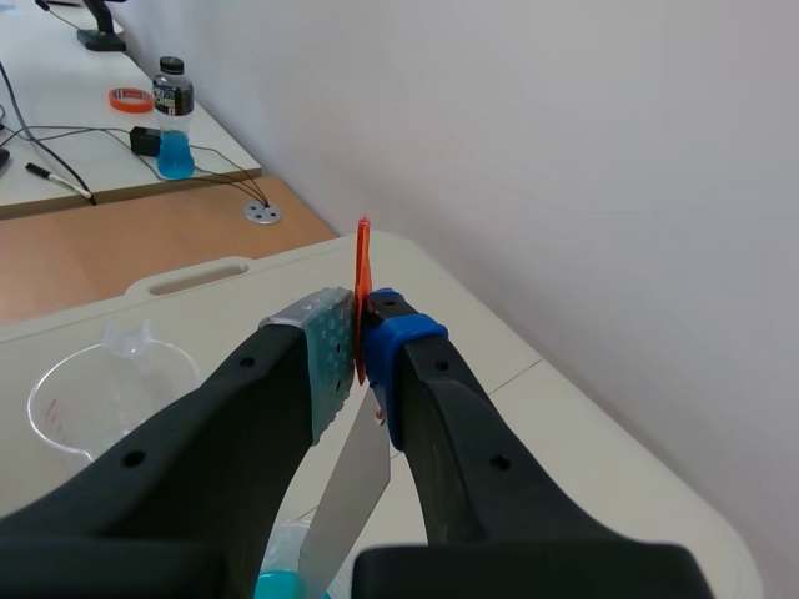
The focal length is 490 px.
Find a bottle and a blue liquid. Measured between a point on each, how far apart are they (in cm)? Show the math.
Bottle: at (172, 90), depth ≈ 85.9 cm
Blue liquid: at (176, 162), depth ≈ 96.5 cm
Difference across the image ≈ 10.9 cm
Depth difference = 96.5 - 85.9 = 10.6 cm
Total distance = √(difference across the image² + depth difference²) = √(10.9² + 10.6²) = 15.2 cm
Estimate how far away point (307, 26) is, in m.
0.862
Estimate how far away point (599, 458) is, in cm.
46.1
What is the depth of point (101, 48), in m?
1.309
